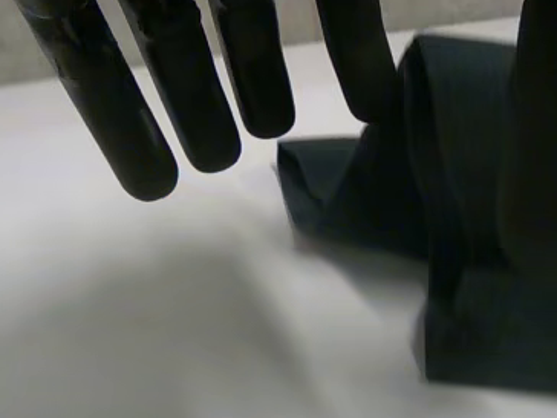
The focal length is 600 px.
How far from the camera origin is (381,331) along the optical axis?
159 mm

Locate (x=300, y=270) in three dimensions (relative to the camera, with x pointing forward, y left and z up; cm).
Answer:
(19.1, -0.7, -1.9)

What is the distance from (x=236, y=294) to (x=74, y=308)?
0.047m

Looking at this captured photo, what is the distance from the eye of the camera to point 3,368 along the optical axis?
15.8 centimetres

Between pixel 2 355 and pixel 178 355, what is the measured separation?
4.7 cm

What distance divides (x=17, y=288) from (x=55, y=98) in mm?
270

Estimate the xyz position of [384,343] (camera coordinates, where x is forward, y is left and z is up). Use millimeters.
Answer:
(154, -28, -35)

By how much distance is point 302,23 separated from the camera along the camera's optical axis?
56.5cm

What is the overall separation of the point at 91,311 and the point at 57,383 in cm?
3.1

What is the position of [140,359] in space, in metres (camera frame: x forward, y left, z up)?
(0.157, 0.035, -0.039)

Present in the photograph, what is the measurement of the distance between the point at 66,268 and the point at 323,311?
0.090 metres

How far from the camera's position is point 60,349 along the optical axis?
0.536 ft

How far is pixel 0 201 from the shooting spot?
0.264 m

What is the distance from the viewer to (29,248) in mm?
220

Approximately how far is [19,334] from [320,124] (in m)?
0.206

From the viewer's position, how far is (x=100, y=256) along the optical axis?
210 millimetres

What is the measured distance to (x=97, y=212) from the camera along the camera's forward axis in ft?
0.804

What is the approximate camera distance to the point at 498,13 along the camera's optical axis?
0.635 m
